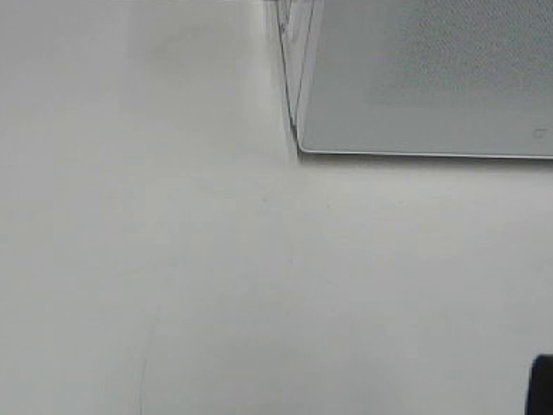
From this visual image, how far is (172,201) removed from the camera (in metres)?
0.50

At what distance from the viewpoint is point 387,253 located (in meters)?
0.48

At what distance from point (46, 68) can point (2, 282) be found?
0.761 feet

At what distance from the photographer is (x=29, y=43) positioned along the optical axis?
614 millimetres

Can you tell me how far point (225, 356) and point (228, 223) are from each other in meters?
0.11

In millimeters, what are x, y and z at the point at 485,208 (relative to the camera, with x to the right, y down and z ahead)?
(151, 1, 522)

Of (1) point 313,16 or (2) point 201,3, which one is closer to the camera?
(1) point 313,16

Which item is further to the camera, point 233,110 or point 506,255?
point 233,110

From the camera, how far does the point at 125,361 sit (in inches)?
15.73

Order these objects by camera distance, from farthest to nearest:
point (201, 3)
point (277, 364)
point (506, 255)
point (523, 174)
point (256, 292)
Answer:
point (201, 3) → point (523, 174) → point (506, 255) → point (256, 292) → point (277, 364)

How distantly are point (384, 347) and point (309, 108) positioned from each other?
172 mm

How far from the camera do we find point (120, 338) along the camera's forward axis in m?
0.41

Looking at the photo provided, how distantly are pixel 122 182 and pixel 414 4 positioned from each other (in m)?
0.23

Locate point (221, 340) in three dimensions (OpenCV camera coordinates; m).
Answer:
(-0.033, 0.080, 0.417)

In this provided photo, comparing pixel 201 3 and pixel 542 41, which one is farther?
pixel 201 3

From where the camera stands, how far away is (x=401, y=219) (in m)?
0.50

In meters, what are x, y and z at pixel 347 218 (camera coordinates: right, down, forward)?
(0.050, 0.008, 0.502)

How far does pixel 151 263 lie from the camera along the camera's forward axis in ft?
1.49

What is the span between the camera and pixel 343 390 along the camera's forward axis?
402mm

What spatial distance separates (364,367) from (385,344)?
2.2 centimetres

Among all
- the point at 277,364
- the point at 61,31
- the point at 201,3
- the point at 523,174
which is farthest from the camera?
the point at 201,3

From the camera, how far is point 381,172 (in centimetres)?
53.9

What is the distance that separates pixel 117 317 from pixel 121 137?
17.2 cm
